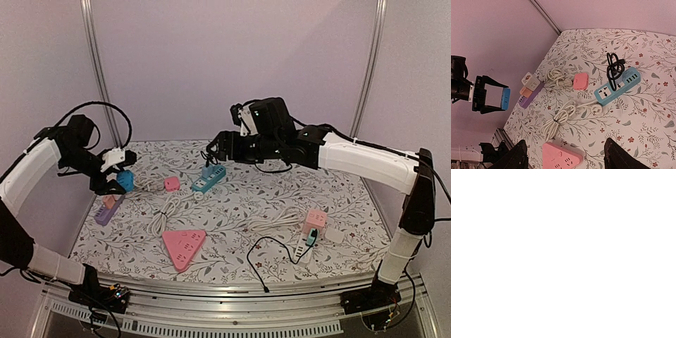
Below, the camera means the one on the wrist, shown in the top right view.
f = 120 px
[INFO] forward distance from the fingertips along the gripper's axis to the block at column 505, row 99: 20.2 centimetres
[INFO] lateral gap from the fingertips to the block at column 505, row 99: Left 16.5 centimetres
